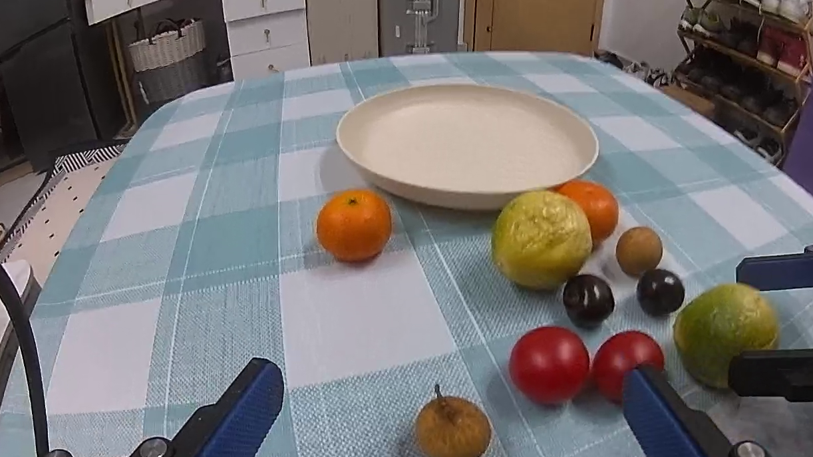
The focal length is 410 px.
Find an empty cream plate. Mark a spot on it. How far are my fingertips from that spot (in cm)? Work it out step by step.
Where the fingertips would meet: pixel (450, 351), depth ~ 13.1 cm
Empty cream plate: pixel (468, 146), depth ~ 38.9 cm
Forward = object depth - fingertip depth = 38.9 - 13.1 = 25.8 cm
Right of the fingertips ~ 1.7 cm
Down from the fingertips ~ -13.0 cm
Straight-line distance = sqrt(forward**2 + right**2 + down**2) = sqrt(25.8**2 + 1.7**2 + (-13.0)**2) = 28.9 cm
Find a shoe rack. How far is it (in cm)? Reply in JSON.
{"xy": [751, 27], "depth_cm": 142.7}
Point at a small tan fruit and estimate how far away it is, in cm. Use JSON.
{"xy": [638, 250], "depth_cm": 24.9}
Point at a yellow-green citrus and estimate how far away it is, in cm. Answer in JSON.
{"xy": [541, 239], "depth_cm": 21.6}
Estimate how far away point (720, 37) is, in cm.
157.8
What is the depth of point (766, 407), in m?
0.176
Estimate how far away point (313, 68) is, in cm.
61.6
